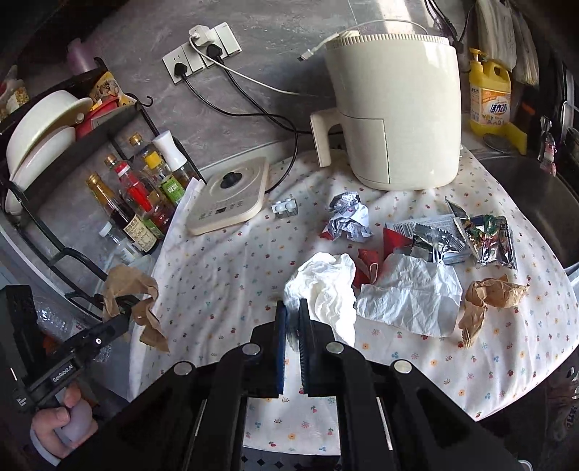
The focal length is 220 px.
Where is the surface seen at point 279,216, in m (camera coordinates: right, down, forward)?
(-0.016, -0.055, 0.386)

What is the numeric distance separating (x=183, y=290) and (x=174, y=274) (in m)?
0.055

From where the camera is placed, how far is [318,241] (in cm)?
31.3

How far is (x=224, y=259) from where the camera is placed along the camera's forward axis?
0.367m

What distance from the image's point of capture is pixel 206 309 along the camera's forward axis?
31.0cm

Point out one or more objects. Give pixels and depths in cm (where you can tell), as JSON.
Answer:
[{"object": "small blister pack", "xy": [286, 208], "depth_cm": 37.4}, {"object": "white tissue", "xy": [326, 286]}, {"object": "cream air fryer", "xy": [398, 120], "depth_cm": 23.3}, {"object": "steel sink", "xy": [536, 203]}, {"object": "white paper sheet", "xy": [409, 294], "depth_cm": 20.1}, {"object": "crumpled printed paper", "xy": [347, 217], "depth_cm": 27.1}]

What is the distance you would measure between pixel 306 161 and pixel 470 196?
342 millimetres

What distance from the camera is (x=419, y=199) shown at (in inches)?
11.97

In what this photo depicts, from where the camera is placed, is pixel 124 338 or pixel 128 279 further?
pixel 124 338

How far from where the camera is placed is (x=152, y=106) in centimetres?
40.1

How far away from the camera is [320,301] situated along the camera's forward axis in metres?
0.125

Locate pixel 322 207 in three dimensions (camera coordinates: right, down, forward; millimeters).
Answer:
(54, -67, 356)

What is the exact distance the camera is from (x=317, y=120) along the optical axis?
336 millimetres

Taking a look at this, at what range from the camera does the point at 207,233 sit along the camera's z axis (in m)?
0.416

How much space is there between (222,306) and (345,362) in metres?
0.266

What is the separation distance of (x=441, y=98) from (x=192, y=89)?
493 mm

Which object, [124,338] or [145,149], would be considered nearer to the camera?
[124,338]

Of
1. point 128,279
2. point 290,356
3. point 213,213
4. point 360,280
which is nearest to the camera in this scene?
point 128,279
